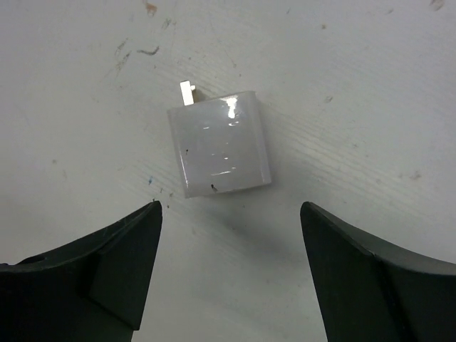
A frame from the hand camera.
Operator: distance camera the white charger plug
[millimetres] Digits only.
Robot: 167
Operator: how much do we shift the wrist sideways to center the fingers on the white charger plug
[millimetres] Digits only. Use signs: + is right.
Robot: -8
